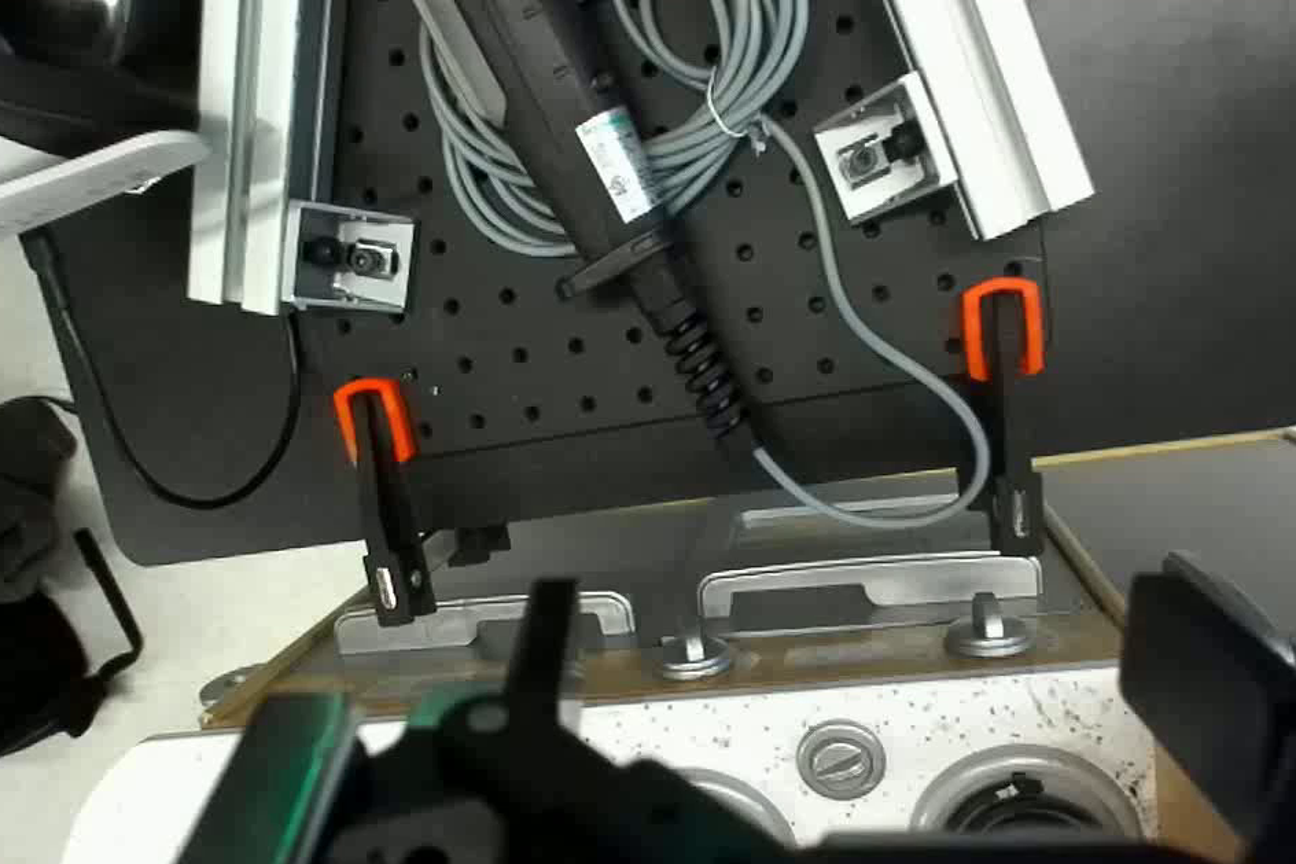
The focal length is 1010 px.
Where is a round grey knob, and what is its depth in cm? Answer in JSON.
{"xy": [840, 757], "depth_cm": 61.2}
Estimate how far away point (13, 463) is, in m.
1.225
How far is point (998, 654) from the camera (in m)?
0.605
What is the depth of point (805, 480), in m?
0.434
